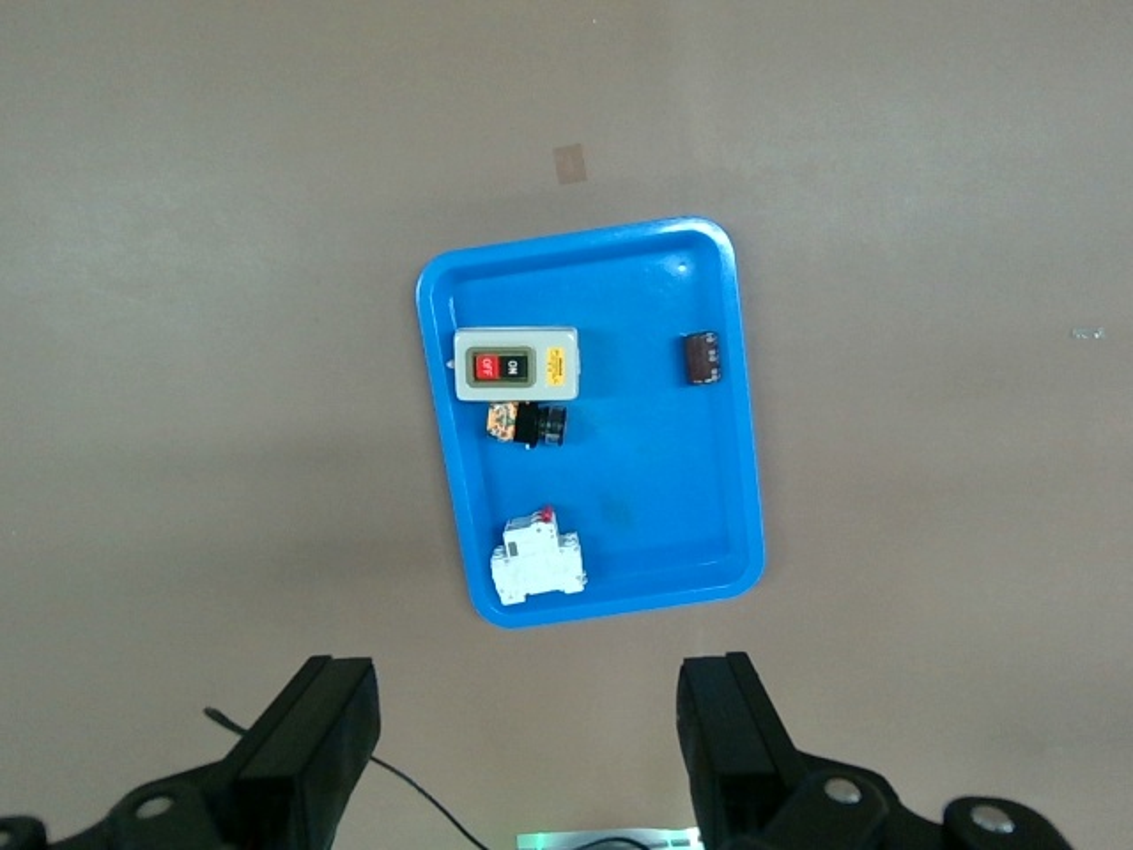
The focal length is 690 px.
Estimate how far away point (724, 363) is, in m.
0.581
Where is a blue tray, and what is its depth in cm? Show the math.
Pixel: (650, 477)
Opposite edges: (569, 233), (623, 612)
Size in the image = sqrt((623 - 569)^2 + (612 - 233)^2) = 383 px
Physical size: about 33.0 cm
Distance = focal length * physical size / size in the image = 690 * 33.0 / 383 = 59.5 cm
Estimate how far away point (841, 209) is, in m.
0.579
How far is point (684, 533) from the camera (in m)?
0.633
